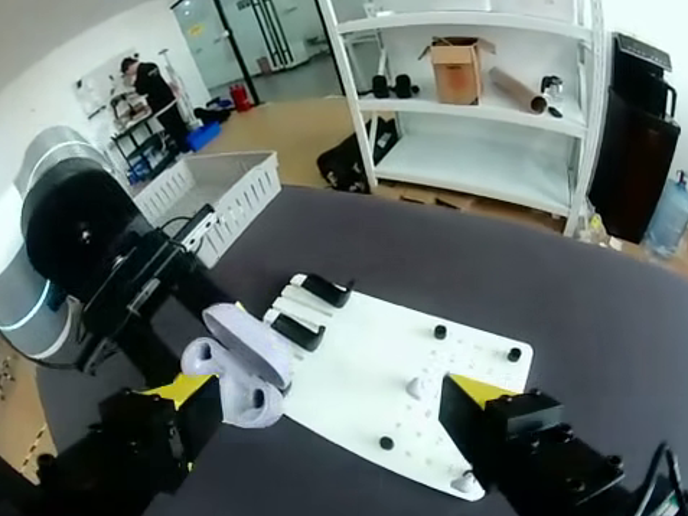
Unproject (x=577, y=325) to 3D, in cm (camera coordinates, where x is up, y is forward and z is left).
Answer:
(-7.0, 25.7, -25.7)

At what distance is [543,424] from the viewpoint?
5.9 cm

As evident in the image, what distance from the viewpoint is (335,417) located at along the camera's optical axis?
258 millimetres

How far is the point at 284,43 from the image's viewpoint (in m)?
3.119

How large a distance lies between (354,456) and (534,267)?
0.967 ft

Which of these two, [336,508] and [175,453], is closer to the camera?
[175,453]

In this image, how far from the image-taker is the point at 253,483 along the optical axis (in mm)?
225

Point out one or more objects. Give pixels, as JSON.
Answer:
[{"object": "earbud case", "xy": [240, 361]}]

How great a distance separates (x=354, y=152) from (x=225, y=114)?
3.110 m

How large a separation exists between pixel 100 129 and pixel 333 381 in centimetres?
424.0

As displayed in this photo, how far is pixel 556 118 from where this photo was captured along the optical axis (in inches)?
36.42

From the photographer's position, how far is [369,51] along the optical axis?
108.53 inches

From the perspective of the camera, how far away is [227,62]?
140.73 inches

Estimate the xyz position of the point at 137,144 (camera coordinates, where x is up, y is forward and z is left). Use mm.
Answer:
(1482, 3043, 2605)

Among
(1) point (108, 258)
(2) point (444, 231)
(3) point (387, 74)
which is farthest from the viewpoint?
(3) point (387, 74)

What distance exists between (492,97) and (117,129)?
13.372 ft

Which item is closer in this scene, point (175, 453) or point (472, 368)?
point (175, 453)

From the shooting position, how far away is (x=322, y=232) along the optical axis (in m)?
0.453
